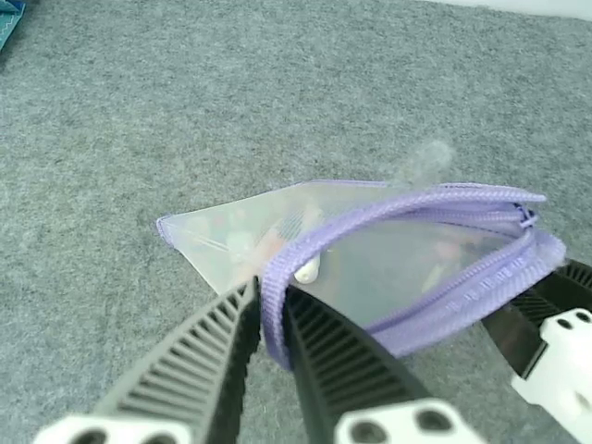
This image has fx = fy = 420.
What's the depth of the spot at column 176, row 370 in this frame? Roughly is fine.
93 mm.

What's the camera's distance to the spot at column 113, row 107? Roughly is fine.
349 mm.

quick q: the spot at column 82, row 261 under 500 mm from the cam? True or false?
True.

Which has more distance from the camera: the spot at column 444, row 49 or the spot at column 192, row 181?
The spot at column 444, row 49.

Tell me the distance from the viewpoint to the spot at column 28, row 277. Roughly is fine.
286 mm.

